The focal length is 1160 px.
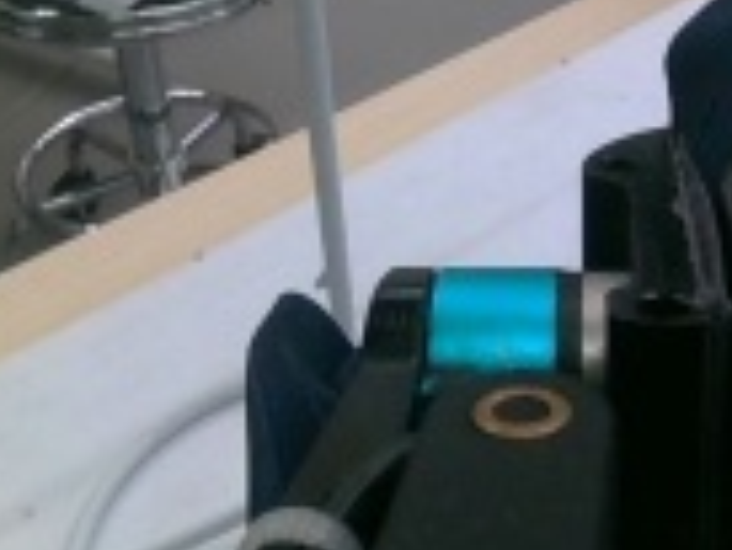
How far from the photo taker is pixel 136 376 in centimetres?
38.9

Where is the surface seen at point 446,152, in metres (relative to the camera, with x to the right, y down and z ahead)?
(0.034, -0.051, 0.480)

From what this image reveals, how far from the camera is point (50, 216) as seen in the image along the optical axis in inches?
61.89

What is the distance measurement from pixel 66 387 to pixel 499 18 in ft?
5.743

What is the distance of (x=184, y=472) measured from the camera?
1.164 ft

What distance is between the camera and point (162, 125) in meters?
1.409

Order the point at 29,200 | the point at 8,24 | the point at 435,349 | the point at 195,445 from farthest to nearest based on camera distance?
the point at 29,200
the point at 8,24
the point at 195,445
the point at 435,349

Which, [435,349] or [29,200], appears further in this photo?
[29,200]

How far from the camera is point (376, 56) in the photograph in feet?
6.466

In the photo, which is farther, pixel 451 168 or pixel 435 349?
pixel 451 168

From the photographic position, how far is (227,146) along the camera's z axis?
1634 mm

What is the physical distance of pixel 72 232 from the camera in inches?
60.74

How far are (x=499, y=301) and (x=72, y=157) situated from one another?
165.0cm

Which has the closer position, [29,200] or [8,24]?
[8,24]

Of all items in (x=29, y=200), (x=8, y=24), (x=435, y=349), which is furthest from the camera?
(x=29, y=200)

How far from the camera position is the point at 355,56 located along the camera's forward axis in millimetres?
1976

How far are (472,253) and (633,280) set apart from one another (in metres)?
0.339

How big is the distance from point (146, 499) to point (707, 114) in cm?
27.2

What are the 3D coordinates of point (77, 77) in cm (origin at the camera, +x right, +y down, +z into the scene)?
(-44.9, -31.9, 194.3)

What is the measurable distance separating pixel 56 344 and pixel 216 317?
5.1 cm

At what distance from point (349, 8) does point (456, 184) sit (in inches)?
68.03

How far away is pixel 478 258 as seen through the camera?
1.378 feet

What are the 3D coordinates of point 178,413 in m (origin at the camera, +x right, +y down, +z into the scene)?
(-0.053, 0.041, 0.367)
